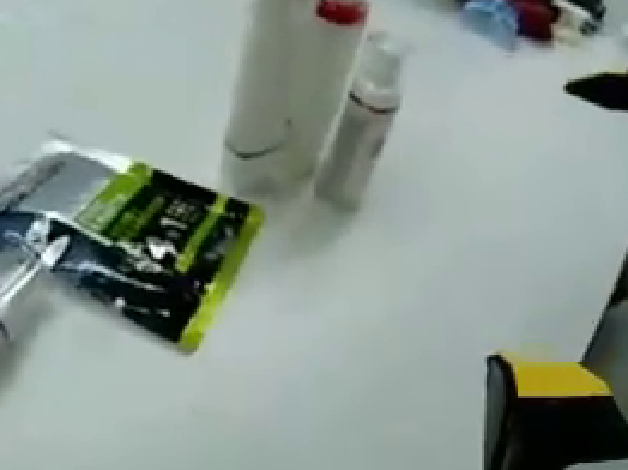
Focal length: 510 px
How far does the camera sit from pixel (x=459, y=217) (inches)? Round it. 15 inches
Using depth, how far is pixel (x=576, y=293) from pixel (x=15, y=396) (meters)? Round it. 0.38 meters
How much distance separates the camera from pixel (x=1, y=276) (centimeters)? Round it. 21 centimeters
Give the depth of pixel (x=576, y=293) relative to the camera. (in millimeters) 365 millimeters
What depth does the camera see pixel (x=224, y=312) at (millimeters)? 265 millimeters
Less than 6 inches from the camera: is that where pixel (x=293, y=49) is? No
